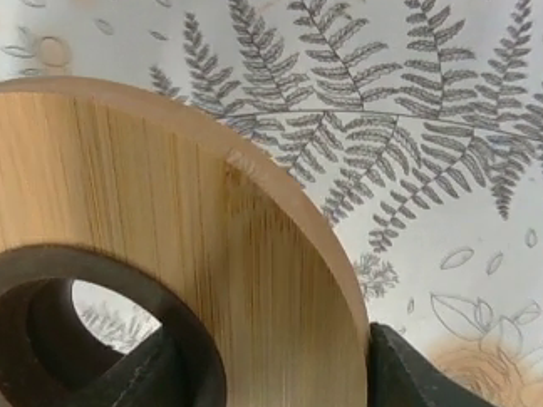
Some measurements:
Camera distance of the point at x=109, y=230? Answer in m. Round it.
Estimated at 0.12 metres.
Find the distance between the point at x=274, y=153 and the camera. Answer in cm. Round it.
It's roughly 23 centimetres from the lens.
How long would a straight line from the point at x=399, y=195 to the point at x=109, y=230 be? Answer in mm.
About 129 millimetres apart.
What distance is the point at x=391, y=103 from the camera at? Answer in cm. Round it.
Around 22 centimetres.
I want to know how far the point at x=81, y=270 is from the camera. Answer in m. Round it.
Roughly 0.13 metres from the viewpoint.
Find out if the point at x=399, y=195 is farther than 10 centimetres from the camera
yes
